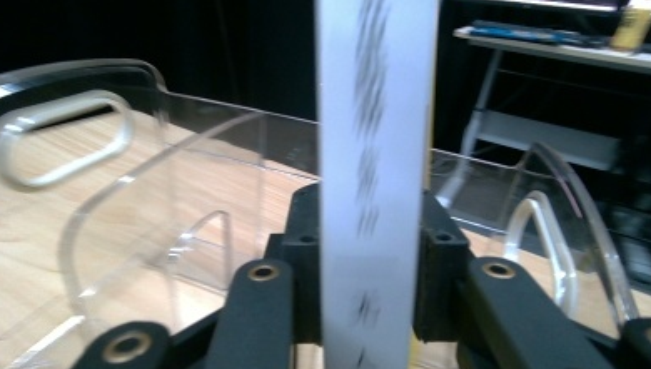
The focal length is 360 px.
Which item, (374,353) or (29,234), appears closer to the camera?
(374,353)

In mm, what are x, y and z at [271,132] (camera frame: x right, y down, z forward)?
(-35, -34, 237)

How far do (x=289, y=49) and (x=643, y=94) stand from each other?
140.1 centimetres

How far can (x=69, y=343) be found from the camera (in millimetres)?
215

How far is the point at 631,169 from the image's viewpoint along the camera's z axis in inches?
46.52

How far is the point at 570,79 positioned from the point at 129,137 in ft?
5.856

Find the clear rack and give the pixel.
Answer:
(136, 212)

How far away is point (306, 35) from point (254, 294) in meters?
1.477

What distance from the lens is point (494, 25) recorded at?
135.4 cm

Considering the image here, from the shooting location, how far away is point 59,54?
1096 millimetres

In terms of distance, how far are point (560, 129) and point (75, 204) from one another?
181.8 cm

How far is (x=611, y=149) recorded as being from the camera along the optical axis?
1.491 metres

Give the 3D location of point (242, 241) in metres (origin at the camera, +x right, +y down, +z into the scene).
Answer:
(-0.058, 0.040, 0.255)

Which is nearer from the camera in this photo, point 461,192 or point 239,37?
point 461,192

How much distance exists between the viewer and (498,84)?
166.3 cm

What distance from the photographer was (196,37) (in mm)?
1342

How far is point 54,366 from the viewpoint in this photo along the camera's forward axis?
20.2 cm

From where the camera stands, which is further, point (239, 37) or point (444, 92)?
point (444, 92)
